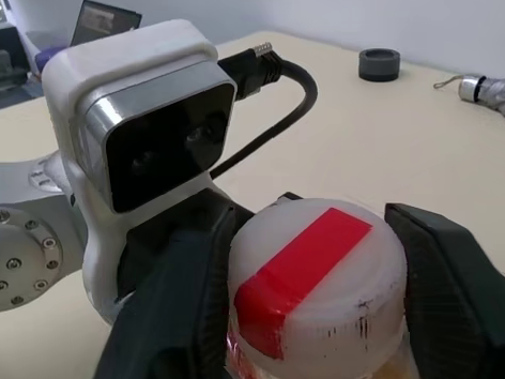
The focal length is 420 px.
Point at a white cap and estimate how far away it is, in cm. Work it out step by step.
Pixel: (317, 282)
Endpoints: (230, 293), (403, 293)
Apparent size = 403 - 230 = 173 px
Physical size ≈ 3.5 cm
Depth = focal length × physical size / apparent size = 420 × 3.5 / 173 = 8.5 cm
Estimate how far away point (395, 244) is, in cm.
9.1
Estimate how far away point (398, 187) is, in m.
0.421
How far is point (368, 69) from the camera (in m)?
0.662
